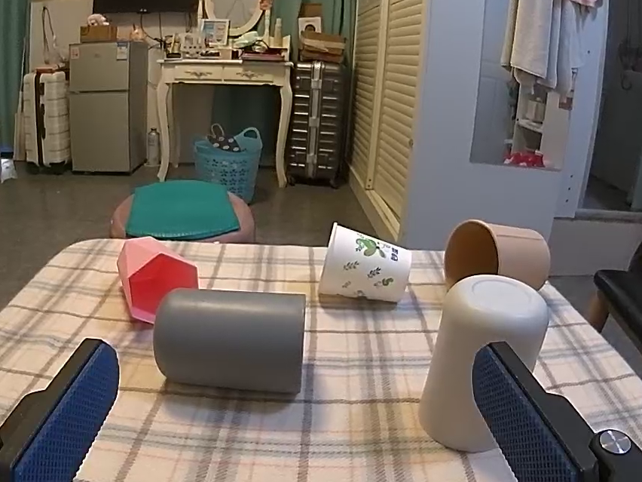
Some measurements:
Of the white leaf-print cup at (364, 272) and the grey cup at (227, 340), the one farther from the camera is the white leaf-print cup.
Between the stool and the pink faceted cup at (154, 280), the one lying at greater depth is the stool.
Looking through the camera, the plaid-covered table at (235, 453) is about 258 mm away.
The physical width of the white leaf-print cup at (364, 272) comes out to 58 mm.
